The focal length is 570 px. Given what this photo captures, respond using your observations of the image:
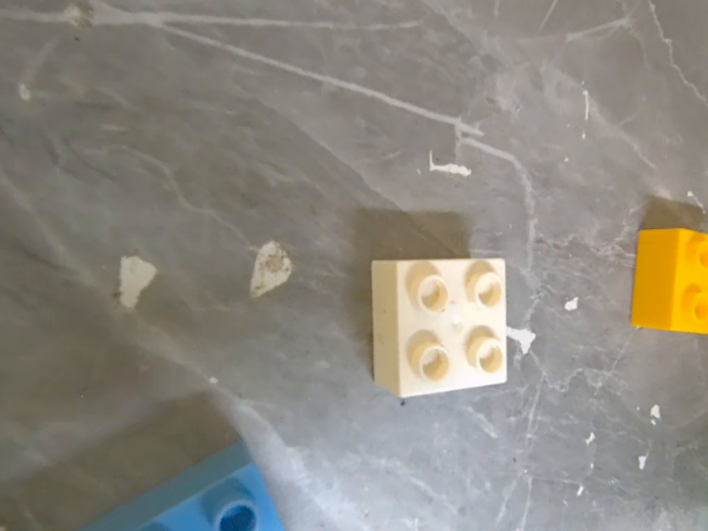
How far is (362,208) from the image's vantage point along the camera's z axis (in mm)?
154

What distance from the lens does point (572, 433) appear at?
177mm

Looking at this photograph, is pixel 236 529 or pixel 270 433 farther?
pixel 270 433

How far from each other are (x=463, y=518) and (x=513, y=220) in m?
0.086

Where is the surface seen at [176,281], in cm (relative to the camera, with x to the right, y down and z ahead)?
(-3.9, 0.4, 14.0)

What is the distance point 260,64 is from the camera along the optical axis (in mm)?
146

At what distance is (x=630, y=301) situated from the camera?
185mm

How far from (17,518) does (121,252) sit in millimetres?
56

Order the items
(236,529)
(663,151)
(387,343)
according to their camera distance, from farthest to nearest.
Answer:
(663,151) → (387,343) → (236,529)

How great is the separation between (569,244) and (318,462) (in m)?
0.100

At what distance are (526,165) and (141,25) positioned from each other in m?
0.106

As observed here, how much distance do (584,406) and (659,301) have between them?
4.1 centimetres

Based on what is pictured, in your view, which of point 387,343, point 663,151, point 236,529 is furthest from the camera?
point 663,151

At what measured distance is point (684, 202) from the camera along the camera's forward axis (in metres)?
0.193

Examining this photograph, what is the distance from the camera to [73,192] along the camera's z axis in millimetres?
134

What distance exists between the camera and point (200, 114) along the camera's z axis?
142 millimetres

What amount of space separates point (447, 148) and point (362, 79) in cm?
2.9

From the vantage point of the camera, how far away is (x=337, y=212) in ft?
0.499

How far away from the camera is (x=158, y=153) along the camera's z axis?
0.139m

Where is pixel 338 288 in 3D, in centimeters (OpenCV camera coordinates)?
(-0.3, 0.6, 15.2)

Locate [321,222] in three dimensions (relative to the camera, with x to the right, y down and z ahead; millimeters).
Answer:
(-7, -10, 151)

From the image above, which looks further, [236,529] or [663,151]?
[663,151]

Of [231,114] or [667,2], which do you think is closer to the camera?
[231,114]
